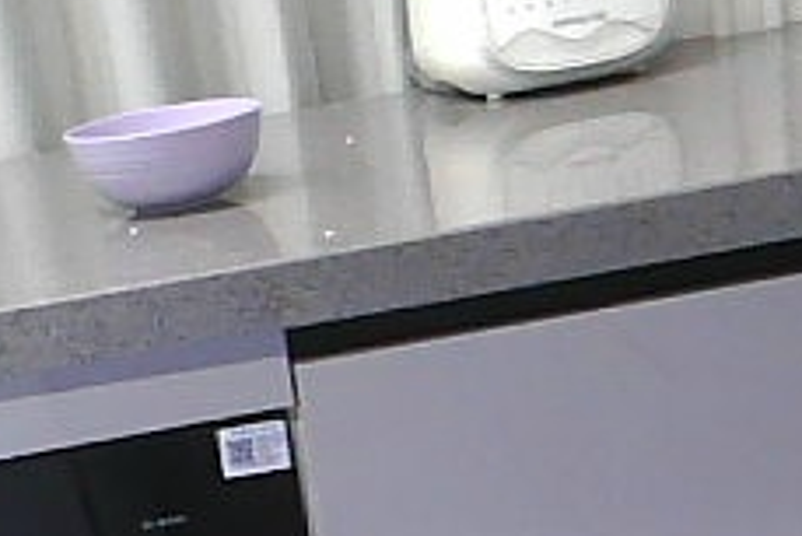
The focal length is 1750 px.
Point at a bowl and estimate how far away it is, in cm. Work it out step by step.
Position in the image: (152, 159)
Endpoints: (82, 169), (256, 145)
Size in the image = √((256 - 82)² + (169 - 145)²) = 176 px
Physical size ≈ 11.4 cm
Depth = focal length · physical size / size in the image = 1750 · 11.4 / 176 = 113.4 cm
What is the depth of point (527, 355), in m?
1.018
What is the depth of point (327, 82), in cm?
161.7
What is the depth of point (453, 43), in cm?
142.1
